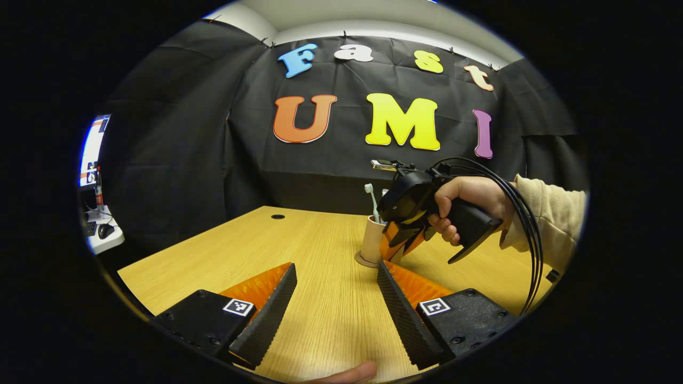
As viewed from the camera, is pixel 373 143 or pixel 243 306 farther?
pixel 373 143

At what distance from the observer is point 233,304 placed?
6.3cm

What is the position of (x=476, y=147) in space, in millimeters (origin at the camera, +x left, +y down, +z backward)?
(-665, -264, -598)

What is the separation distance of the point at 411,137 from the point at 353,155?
26.7 centimetres

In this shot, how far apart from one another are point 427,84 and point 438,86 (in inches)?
2.58

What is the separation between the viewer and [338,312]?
0.580 feet

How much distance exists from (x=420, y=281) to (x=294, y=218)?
1.728 ft

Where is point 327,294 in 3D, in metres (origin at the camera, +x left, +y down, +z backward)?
(0.017, 0.170, -0.218)

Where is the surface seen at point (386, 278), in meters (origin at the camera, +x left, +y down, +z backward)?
(-0.038, 0.077, -0.120)

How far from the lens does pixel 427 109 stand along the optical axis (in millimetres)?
613

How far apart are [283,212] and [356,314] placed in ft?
1.812

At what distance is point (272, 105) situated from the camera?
25.23 inches

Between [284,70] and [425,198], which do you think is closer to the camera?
[425,198]

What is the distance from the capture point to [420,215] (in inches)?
9.10

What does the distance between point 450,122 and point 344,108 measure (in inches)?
19.71

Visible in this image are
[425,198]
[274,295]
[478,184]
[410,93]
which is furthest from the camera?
[410,93]

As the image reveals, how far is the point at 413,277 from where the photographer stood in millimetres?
113

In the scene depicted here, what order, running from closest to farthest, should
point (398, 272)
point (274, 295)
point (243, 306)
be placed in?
point (243, 306) → point (274, 295) → point (398, 272)

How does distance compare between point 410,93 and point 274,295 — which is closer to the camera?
point 274,295

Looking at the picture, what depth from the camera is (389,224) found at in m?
0.259

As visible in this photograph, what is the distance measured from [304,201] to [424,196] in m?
0.564

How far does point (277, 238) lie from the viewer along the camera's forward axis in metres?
0.400

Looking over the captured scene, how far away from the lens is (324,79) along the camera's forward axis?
64.7 cm
